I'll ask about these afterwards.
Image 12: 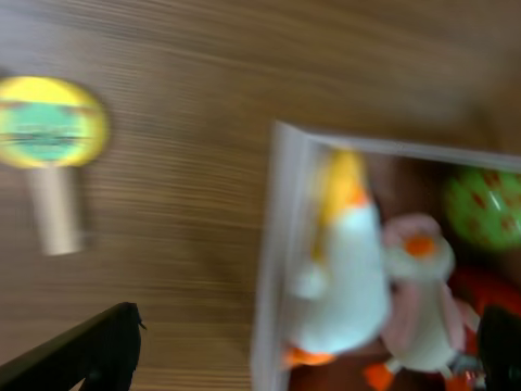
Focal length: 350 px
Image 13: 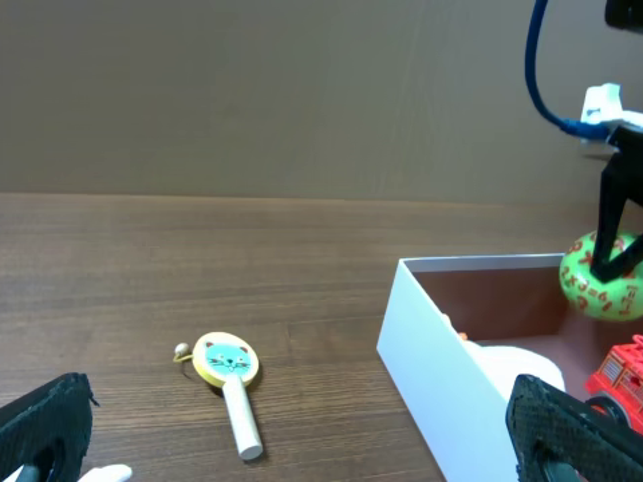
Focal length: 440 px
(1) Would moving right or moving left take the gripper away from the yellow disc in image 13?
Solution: right
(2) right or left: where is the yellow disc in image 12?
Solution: left
